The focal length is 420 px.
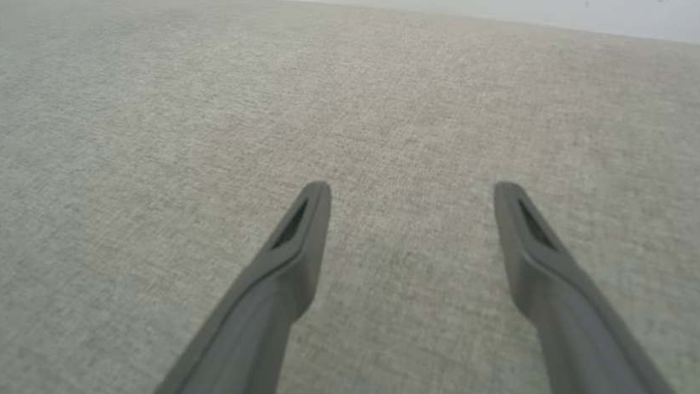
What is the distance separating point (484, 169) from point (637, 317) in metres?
0.065

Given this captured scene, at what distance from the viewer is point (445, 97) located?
178mm

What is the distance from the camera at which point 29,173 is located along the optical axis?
17.0cm

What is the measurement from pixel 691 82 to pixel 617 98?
0.172 feet

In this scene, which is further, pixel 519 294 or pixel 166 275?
pixel 166 275

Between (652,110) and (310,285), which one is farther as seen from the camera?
(652,110)

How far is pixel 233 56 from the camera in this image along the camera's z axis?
238 mm

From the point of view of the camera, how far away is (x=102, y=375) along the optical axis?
10.6 cm

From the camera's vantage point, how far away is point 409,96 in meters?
0.182

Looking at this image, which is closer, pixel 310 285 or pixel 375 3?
pixel 310 285

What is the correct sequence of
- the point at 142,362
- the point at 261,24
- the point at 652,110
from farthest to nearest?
the point at 261,24, the point at 652,110, the point at 142,362

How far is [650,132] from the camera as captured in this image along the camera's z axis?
145 millimetres

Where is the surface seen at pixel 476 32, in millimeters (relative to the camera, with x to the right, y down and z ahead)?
(80, -104, 246)

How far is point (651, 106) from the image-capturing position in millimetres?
160

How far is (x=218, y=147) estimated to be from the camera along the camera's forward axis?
16.8 cm

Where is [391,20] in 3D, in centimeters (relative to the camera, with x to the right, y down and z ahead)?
(2.8, -11.9, 27.0)

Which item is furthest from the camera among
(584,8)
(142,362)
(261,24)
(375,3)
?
(375,3)

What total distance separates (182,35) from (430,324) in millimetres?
254

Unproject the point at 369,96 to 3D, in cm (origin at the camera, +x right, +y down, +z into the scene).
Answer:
(0.9, -4.6, 18.6)

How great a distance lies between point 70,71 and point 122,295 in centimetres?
18.0

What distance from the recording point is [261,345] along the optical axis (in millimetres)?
74

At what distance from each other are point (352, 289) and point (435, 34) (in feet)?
0.623

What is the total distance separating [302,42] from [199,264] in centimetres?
16.5
